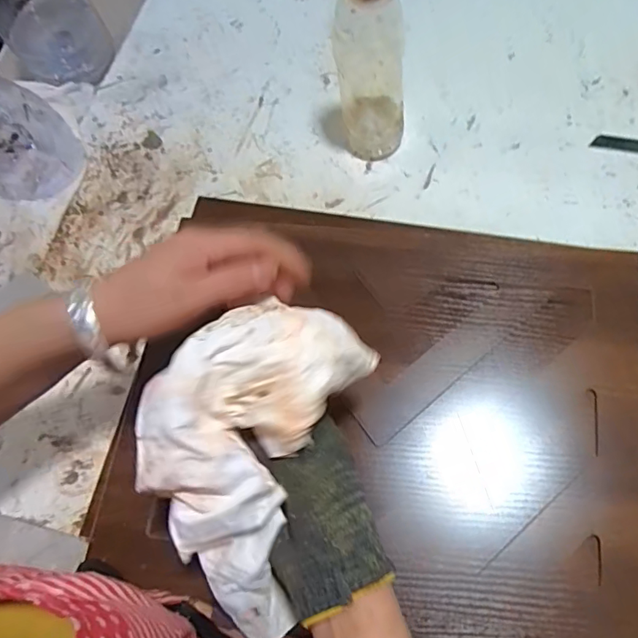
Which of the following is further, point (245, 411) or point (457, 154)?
point (457, 154)

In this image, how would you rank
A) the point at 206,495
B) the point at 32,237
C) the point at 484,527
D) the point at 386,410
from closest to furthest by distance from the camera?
the point at 206,495 < the point at 484,527 < the point at 386,410 < the point at 32,237

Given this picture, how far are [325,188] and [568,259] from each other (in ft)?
0.863

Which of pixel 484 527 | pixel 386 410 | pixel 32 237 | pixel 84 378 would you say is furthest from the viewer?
pixel 32 237

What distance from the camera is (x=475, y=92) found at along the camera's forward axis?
0.559 meters

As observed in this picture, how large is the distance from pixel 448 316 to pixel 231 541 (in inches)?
9.80

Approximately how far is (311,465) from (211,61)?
0.544 m

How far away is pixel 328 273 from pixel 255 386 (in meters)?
0.203

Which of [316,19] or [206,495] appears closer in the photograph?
[206,495]

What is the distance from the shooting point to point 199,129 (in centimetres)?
60.6

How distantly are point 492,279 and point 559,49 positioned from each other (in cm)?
34.0

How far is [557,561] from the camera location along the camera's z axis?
1.067ft

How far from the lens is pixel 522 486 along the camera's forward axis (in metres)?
0.353

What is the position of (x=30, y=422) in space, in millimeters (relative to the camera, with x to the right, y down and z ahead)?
(-267, 101, 493)

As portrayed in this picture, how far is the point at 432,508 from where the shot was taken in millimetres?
359

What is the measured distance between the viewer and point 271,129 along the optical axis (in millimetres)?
591

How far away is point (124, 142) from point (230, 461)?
475 millimetres

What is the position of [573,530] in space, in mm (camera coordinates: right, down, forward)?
(192, 159, 331)

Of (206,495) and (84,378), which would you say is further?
(84,378)

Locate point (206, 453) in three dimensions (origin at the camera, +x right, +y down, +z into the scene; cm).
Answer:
(-5.9, 7.3, 26.6)

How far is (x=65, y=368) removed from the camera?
34.3 cm

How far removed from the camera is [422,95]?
22.41 inches

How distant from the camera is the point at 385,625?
0.840ft
